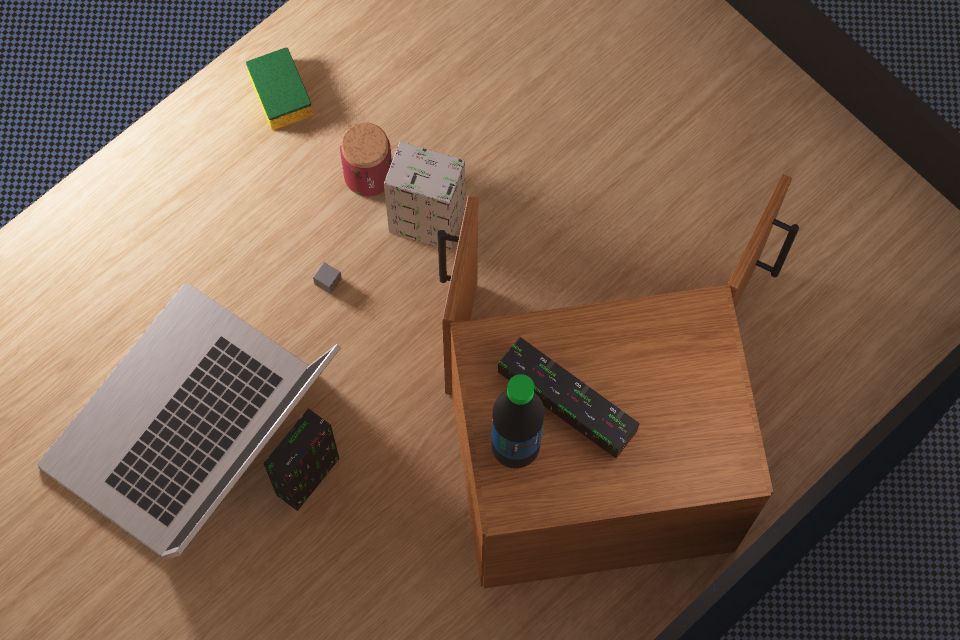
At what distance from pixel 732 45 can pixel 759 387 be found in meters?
0.551

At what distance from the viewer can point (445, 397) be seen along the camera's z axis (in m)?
2.541

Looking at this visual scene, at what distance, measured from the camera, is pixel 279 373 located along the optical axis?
2.539m

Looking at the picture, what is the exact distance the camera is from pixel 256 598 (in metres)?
2.440

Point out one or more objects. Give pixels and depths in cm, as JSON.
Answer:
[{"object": "jar", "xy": [365, 158], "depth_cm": 254.5}, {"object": "box", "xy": [570, 398], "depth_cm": 217.4}]

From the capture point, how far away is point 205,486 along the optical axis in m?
2.482

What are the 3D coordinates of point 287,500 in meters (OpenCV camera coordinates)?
(-0.266, 0.249, 2.461)

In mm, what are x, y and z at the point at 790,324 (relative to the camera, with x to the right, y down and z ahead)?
(450, 7, 2582)

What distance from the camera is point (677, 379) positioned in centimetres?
222.3

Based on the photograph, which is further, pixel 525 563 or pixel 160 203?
pixel 160 203

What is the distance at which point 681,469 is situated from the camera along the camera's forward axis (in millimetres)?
2183

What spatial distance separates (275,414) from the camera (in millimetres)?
2420

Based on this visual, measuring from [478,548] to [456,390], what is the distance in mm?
210

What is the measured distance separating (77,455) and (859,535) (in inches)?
60.67

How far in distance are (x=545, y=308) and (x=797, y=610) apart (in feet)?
3.338

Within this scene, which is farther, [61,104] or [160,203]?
[61,104]

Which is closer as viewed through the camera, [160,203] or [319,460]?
[319,460]

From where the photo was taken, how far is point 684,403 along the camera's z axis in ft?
7.258
